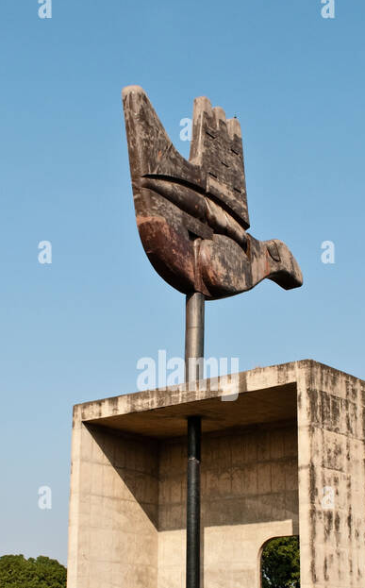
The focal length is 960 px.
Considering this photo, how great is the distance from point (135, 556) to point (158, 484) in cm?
182

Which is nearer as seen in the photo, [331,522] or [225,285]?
[331,522]

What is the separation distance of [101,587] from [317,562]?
5581 mm

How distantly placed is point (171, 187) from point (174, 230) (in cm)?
78

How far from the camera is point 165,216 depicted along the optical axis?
1777 centimetres

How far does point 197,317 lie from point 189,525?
156 inches

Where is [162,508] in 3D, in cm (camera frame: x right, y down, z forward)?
(-44, 474, 2100)

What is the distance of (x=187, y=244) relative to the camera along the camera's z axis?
1827cm

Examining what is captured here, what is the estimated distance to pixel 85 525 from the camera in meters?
18.9

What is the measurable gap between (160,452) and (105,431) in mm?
1890

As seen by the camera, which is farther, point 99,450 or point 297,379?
point 99,450

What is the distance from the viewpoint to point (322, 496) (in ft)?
51.5

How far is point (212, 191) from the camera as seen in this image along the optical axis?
18.9 meters

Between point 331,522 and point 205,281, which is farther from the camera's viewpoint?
point 205,281

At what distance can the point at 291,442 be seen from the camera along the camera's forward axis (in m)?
19.1

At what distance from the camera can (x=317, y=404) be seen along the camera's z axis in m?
16.3

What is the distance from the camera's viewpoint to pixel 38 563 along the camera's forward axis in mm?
72224

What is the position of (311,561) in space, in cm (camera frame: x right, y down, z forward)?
(209, 428, 1510)

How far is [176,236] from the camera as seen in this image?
59.1 ft

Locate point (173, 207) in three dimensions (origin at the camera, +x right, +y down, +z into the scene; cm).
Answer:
(-17, -156, 1802)

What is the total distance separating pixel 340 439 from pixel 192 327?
3.73 meters
